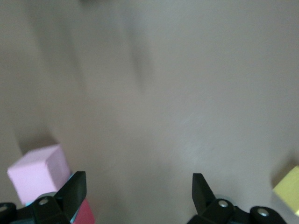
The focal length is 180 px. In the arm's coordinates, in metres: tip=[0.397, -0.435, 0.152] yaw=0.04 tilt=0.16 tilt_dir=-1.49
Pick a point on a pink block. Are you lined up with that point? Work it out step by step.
Pink block: pixel (38, 173)
Spot straight below the gripper: (144, 127)
Gap right in the picture: about -0.166 m
Gap up in the picture: about -0.056 m
Picture right, in the arm's axes = (cos(yaw), sin(yaw)) = (cos(0.04), sin(0.04)) = (0.999, 0.040)
Picture up, in the arm's axes = (-sin(yaw), cos(yaw)) = (-0.040, 0.999)
Move = gap right * picture right + gap up * picture up = -0.166 * (0.999, 0.040) + (-0.056) * (-0.040, 0.999) = (-0.164, -0.063) m
Goal = tip + move = (0.397, -0.435) + (-0.164, -0.063) = (0.233, -0.498) m
Distance to move = sqrt((-0.164)^2 + (-0.063)^2) = 0.176 m
Lined up (within 0.02 m)? 0.176 >= 0.02, so no
